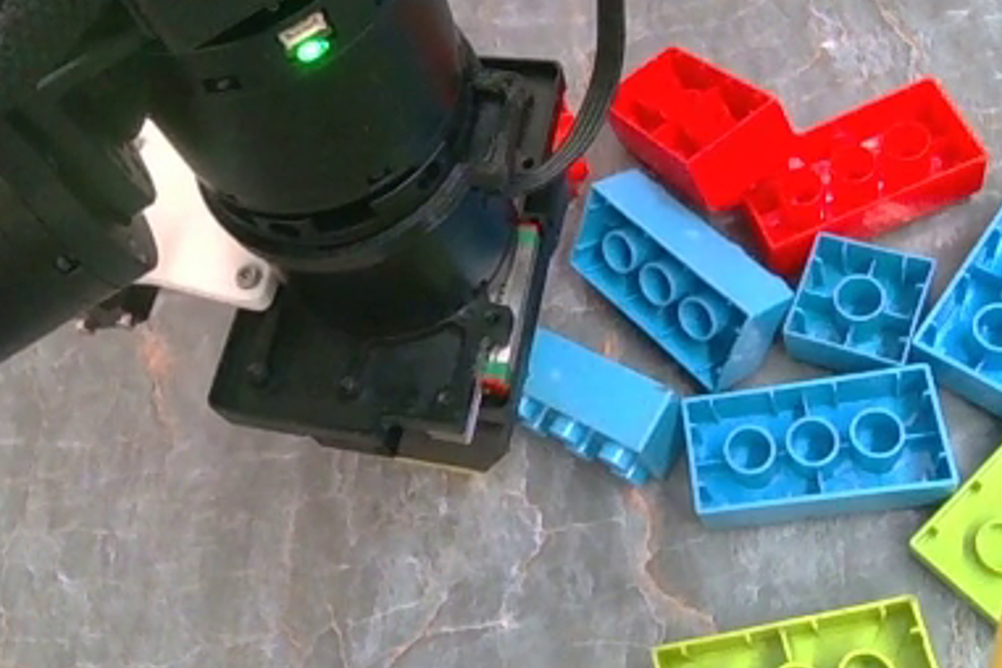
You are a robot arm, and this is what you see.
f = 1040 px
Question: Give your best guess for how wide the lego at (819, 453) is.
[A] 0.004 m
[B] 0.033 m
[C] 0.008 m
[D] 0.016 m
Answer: [B] 0.033 m

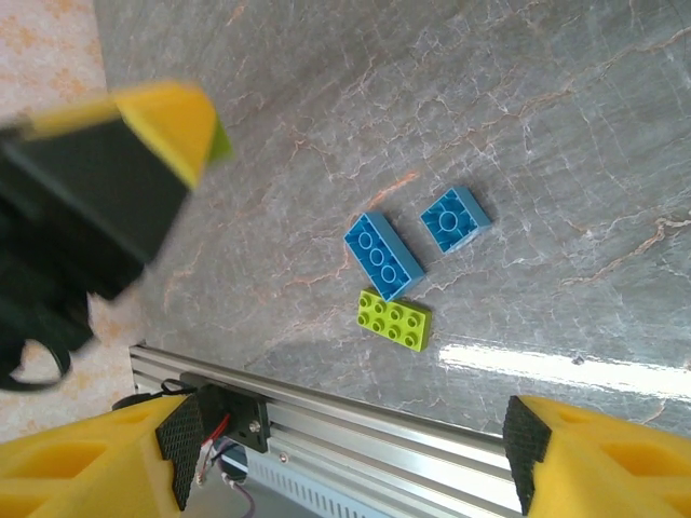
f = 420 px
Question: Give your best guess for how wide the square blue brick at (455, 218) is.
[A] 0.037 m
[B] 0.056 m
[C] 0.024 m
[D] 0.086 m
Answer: [A] 0.037 m

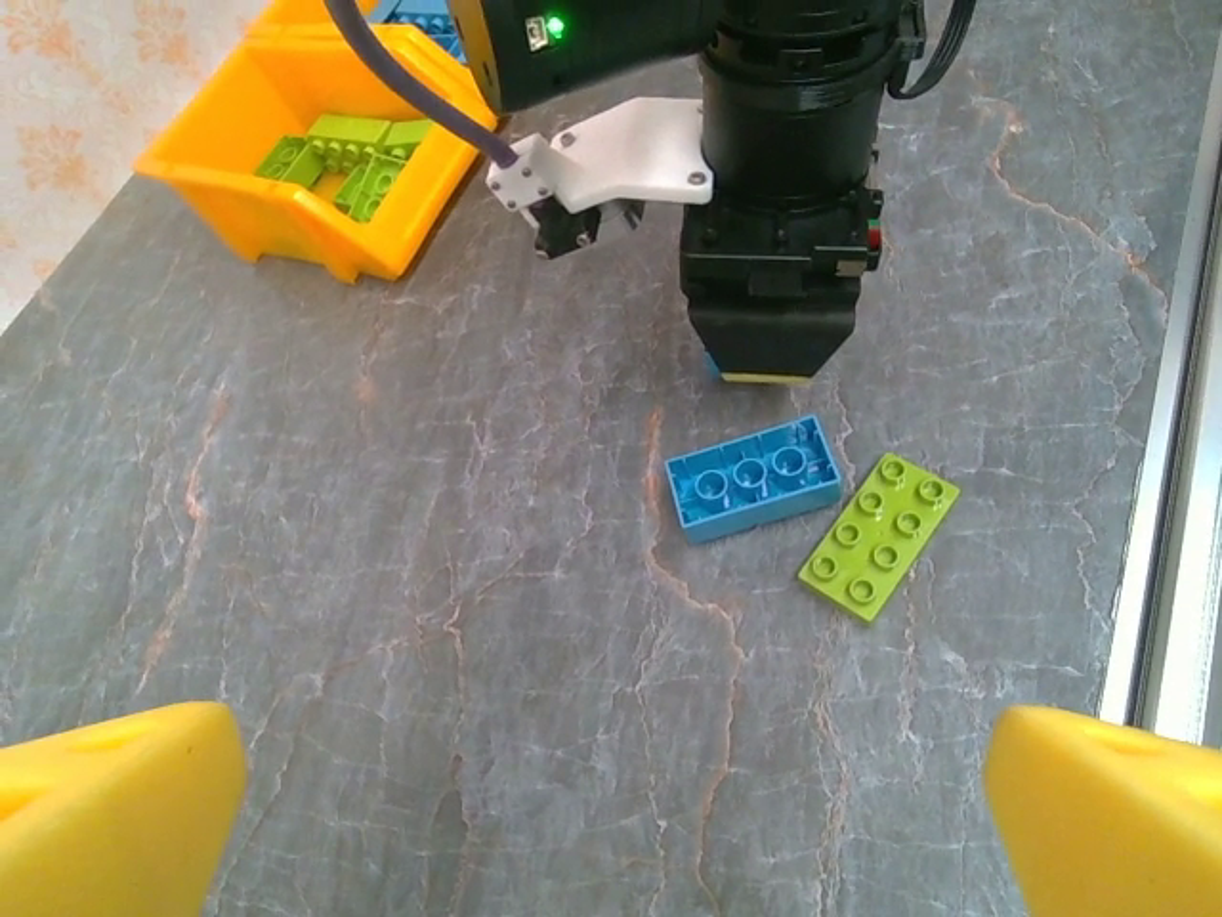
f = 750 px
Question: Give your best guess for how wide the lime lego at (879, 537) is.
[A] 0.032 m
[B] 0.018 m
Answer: [A] 0.032 m

